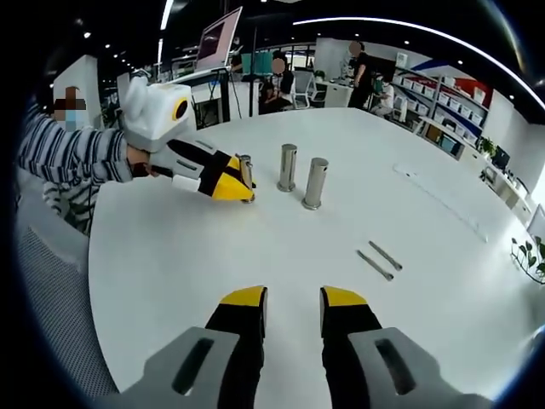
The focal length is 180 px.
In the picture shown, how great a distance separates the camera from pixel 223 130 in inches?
16.83

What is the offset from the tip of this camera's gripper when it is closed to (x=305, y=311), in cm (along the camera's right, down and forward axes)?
(1.5, 2.7, 1.1)

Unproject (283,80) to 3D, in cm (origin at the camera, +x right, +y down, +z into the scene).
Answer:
(-0.8, -169.2, 194.7)

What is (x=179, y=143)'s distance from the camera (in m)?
0.187

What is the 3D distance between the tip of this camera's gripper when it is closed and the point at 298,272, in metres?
0.041

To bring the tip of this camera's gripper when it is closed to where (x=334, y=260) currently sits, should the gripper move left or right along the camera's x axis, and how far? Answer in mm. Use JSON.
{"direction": "right", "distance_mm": 48}

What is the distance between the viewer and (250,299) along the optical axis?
91 mm

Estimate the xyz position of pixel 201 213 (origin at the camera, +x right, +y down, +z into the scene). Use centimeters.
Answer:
(-10.5, 0.6, 21.2)

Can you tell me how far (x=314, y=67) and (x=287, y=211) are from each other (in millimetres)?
5741

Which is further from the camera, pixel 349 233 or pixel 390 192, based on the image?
pixel 390 192

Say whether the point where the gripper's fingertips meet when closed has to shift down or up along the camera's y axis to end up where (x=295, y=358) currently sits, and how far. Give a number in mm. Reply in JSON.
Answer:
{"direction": "down", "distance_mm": 56}

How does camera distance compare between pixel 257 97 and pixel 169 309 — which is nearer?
pixel 169 309

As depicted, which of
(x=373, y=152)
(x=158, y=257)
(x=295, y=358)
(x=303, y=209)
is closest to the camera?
(x=295, y=358)

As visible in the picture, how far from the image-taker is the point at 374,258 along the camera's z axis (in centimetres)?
17.9

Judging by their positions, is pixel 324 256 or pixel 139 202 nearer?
pixel 324 256

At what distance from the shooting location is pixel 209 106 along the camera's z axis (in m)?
1.997

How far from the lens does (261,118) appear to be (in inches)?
20.12

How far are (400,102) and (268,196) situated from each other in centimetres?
483.4

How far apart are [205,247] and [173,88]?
173 mm

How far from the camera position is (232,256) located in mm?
173

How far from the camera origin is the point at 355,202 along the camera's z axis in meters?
0.246

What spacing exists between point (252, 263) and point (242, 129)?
37.5 cm

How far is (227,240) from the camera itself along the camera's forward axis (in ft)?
0.611

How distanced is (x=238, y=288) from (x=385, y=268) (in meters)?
0.154

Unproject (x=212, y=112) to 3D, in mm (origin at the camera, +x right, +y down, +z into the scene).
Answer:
(-984, -1332, 2091)

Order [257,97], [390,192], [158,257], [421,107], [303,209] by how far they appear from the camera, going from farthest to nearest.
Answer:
[421,107], [257,97], [390,192], [303,209], [158,257]

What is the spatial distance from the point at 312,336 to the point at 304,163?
0.888 feet
